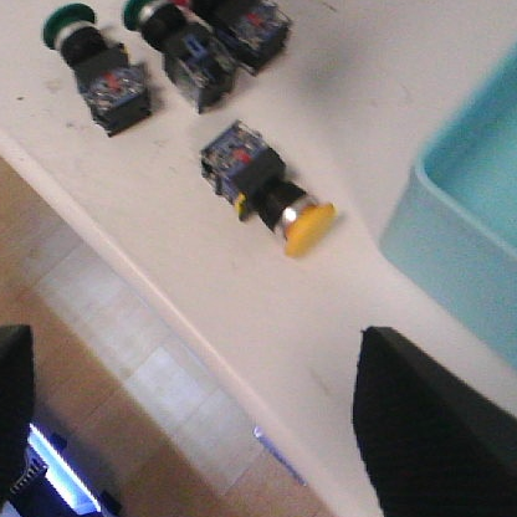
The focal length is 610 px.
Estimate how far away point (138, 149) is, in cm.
39.2
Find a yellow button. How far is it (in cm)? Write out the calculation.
Position in the image: (313, 221)
Endpoints: (285, 253), (330, 203)
Span in the image = √((330 − 285)² + (253 − 203)²) = 67 px
Physical span ≈ 3.8 cm
Distance = focal length × physical span ÷ span in the image = 610 × 3.8 ÷ 67 = 34.6 cm
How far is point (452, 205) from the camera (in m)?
0.267
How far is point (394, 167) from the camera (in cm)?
38.7
